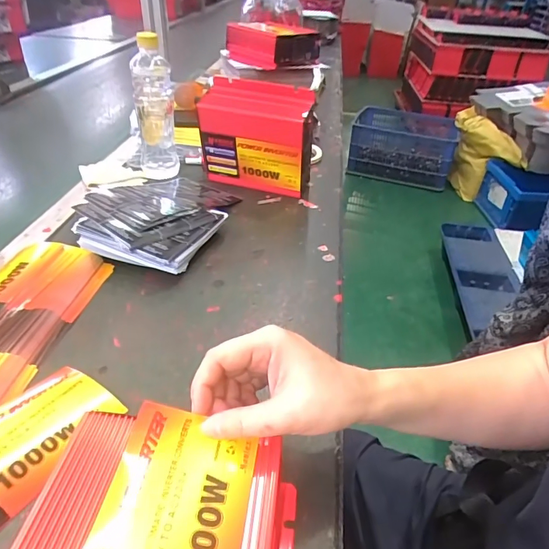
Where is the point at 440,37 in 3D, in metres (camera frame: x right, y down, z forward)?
(0.893, -1.273, 2.287)

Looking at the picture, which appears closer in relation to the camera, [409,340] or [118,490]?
[118,490]

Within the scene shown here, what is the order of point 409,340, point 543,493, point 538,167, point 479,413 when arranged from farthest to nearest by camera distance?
point 538,167 > point 409,340 > point 479,413 > point 543,493

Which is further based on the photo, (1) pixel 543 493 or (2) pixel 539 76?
(2) pixel 539 76

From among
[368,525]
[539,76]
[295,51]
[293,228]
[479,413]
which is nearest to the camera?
[479,413]

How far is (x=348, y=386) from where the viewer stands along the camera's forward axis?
0.286 meters

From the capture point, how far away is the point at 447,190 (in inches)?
85.21

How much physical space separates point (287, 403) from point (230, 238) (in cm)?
34.9

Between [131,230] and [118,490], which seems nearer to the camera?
[118,490]

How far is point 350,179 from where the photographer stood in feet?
7.385

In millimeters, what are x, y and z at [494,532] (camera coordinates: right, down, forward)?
(152, 178, 293)

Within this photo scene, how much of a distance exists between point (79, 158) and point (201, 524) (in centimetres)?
87.7

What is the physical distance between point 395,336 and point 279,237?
39.25 inches

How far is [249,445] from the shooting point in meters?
0.280

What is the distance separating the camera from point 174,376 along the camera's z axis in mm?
409

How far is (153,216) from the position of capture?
0.556m

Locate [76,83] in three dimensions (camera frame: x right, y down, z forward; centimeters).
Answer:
(-49.9, -48.1, 107.0)

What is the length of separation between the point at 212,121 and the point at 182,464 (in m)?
0.495

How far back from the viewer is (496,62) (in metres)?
2.177

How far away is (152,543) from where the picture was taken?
228mm

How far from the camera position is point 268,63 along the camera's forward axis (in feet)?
2.887

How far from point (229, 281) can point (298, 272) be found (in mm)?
88

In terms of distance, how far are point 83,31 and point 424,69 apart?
5.954 feet
